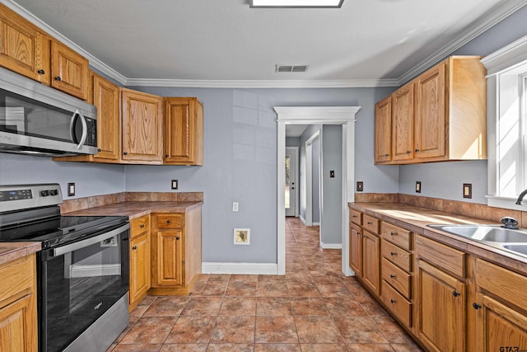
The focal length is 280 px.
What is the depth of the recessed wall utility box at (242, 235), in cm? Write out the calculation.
Opposite edges: (233, 236), (250, 236)
True size ≈ 21.3 cm
Size in pixels = 250 - 233 = 17 px
Depth = focal length * true size / size in pixels = 280 * 21.3 / 17 = 350.8 cm
